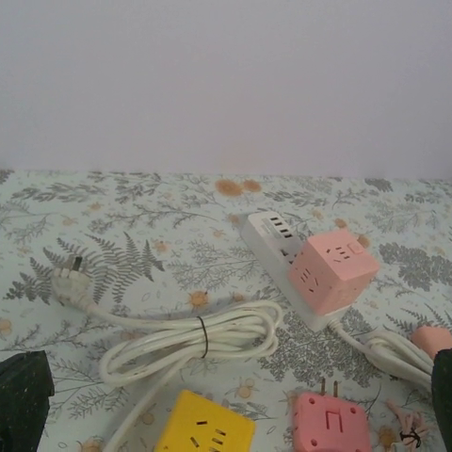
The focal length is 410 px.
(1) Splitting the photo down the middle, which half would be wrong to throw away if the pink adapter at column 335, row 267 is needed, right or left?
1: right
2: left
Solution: 1
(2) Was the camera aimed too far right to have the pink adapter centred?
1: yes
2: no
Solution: 2
